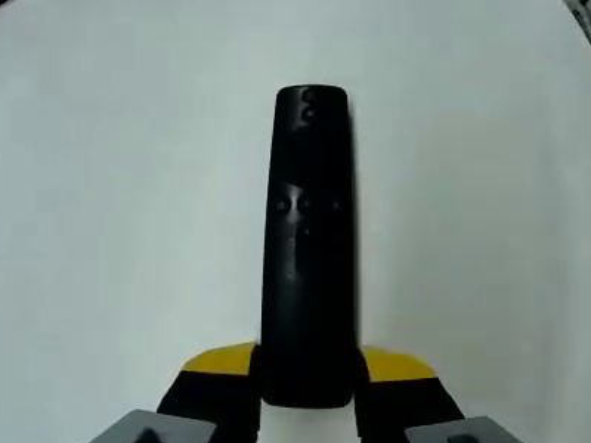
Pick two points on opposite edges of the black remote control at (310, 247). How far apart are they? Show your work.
Real span ~ 3.7 cm
Edges: (265, 247), (355, 247)
Span in pixels = 355 - 265 = 90 px
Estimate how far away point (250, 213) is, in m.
0.15
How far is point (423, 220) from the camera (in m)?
0.15
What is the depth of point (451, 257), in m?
0.14
